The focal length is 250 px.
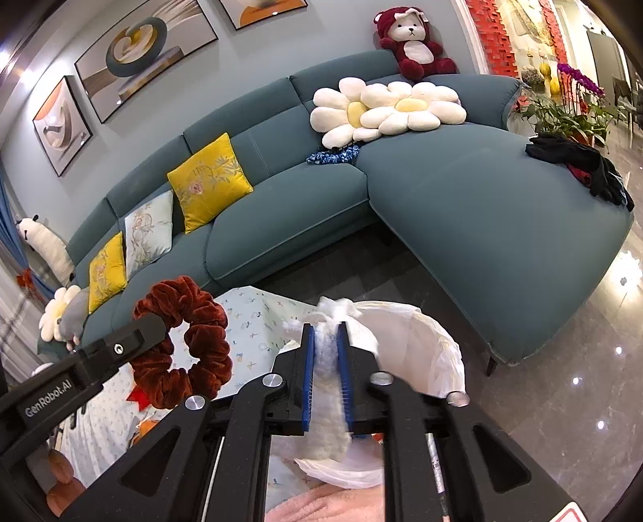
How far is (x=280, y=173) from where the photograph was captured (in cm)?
119.5

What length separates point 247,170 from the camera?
1.217 metres

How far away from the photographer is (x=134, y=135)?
1.128 m

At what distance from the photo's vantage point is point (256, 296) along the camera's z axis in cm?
51.4

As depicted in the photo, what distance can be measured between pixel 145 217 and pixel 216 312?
1.332 meters

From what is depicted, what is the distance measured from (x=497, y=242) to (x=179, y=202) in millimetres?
1412

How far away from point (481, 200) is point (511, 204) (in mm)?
75

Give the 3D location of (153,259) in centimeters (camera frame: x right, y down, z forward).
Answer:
(-85.6, -1.6, 106.8)

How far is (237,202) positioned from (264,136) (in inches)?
16.97

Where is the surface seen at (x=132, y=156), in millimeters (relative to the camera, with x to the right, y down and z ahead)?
(-1238, -704, 1189)

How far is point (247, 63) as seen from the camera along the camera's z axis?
1122mm

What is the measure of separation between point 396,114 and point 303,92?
56.6cm

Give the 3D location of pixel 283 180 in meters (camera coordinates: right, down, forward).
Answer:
(-0.166, -0.352, 1.052)

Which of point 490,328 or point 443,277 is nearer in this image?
point 490,328

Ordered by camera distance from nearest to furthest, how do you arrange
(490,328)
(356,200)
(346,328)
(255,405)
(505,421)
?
(255,405), (346,328), (490,328), (505,421), (356,200)

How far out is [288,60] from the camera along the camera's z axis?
1.168 metres

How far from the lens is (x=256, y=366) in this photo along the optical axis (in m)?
0.375

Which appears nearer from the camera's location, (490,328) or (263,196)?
(490,328)

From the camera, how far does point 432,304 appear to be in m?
0.812

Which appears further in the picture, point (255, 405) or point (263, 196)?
point (263, 196)

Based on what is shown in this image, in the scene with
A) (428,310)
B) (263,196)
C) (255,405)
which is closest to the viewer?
(255,405)

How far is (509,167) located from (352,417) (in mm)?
734

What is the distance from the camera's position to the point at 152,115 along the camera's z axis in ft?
3.639
